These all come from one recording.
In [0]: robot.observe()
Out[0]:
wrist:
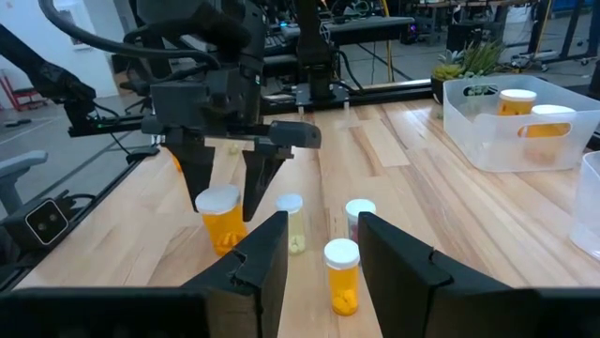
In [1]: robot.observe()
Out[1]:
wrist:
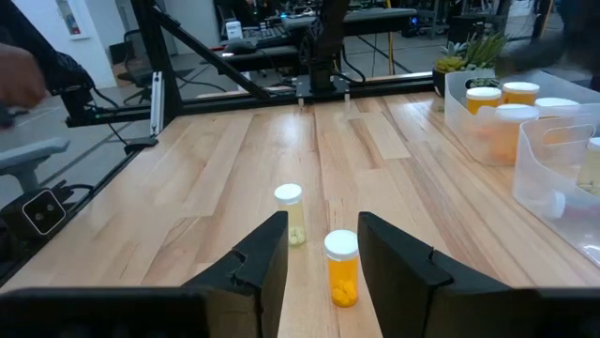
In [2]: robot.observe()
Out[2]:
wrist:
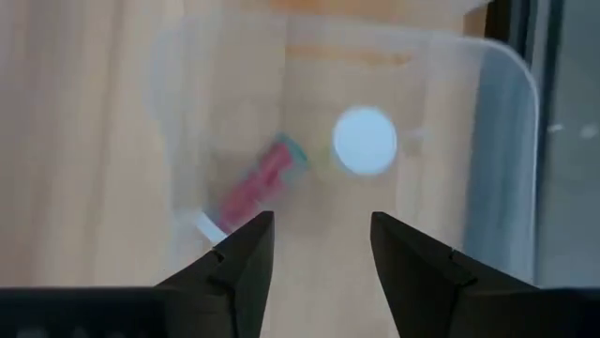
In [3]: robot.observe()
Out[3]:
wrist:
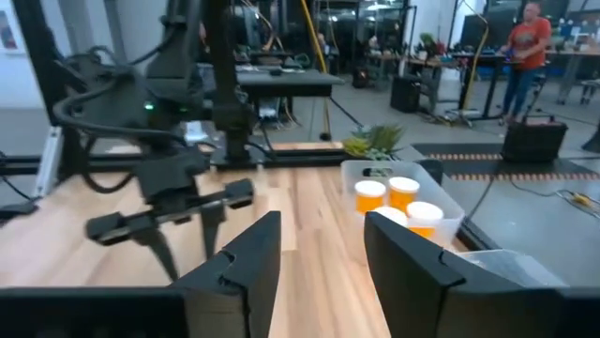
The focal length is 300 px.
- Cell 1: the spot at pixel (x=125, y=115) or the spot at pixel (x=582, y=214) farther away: spot at pixel (x=125, y=115)
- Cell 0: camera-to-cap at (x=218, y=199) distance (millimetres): 304
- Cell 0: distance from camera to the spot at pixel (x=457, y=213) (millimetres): 336
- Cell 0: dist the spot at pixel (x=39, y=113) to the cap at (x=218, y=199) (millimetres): 4809
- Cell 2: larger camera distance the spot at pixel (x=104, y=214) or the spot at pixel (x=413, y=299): spot at pixel (x=104, y=214)
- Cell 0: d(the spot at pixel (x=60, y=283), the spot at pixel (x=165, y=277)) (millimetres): 110
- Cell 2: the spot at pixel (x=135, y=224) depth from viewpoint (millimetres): 158
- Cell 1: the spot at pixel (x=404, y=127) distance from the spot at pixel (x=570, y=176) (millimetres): 241
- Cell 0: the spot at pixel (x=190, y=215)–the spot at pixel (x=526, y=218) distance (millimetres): 387
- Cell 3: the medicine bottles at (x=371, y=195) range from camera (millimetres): 456
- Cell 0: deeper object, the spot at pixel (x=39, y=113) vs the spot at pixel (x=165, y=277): spot at pixel (x=39, y=113)
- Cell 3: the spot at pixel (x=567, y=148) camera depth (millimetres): 3376
